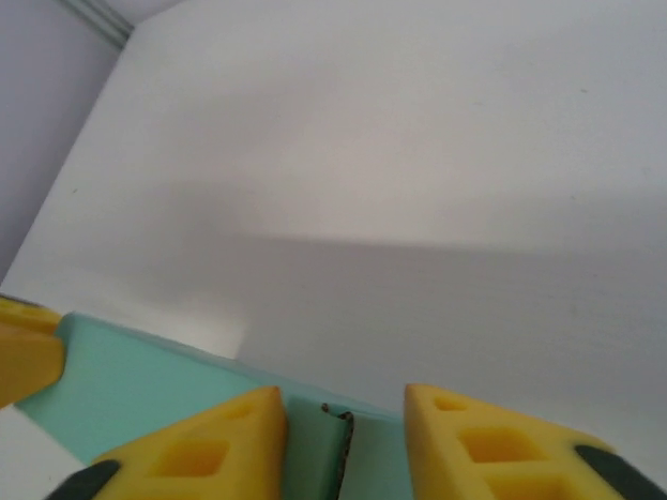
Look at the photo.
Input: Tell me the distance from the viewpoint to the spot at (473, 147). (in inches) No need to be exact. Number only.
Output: 8
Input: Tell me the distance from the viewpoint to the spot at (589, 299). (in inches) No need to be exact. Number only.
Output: 6
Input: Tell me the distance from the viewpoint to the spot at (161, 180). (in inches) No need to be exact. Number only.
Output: 15
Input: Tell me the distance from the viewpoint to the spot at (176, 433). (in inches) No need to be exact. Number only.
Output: 3
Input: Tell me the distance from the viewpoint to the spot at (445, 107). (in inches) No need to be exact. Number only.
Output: 9
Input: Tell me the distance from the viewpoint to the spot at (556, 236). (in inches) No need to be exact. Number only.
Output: 7
